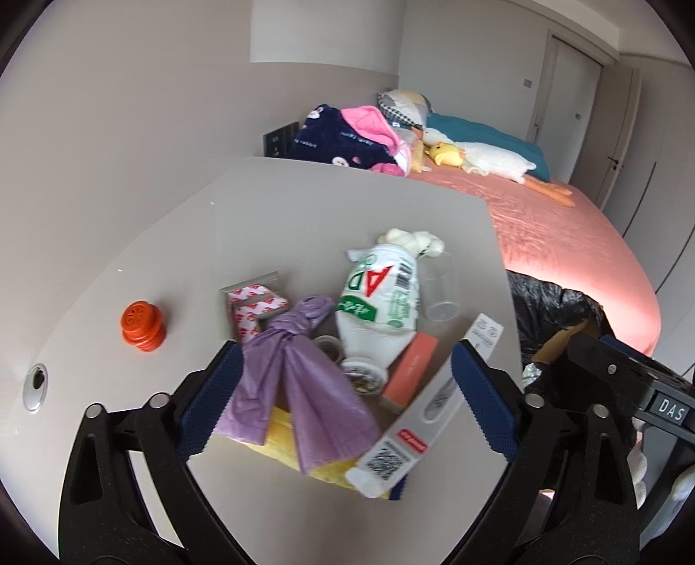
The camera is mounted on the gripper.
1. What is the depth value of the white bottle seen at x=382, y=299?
Around 8.4 in.
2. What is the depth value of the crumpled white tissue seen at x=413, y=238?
Around 11.2 in.
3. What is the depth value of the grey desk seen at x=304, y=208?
Around 14.3 in.
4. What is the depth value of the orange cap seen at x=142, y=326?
Around 6.6 in.
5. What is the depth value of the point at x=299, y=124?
Around 26.4 in.
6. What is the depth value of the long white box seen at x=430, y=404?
Around 5.9 in.
